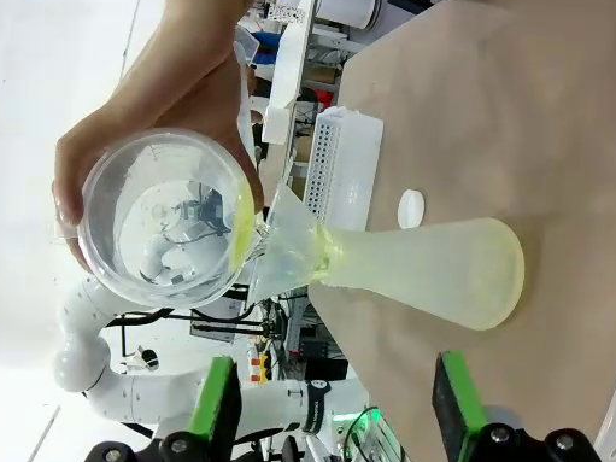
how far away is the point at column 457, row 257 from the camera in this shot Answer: 338 millimeters.
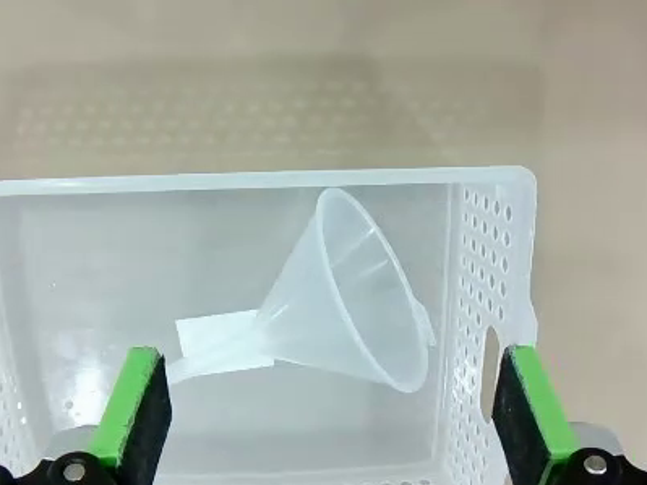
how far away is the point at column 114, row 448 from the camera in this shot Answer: 101 millimeters.
